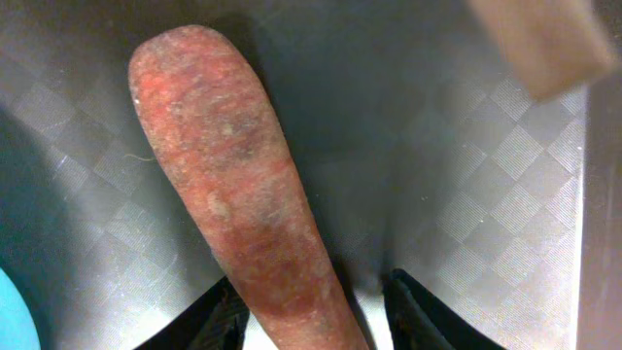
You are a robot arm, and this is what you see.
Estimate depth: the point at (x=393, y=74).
8.7 centimeters
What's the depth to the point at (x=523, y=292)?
10.1 centimeters
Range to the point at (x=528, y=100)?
9.0 centimeters
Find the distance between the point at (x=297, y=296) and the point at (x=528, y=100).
8.5 centimeters
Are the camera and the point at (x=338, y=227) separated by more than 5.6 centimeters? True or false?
True
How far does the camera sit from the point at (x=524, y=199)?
9.5 centimeters
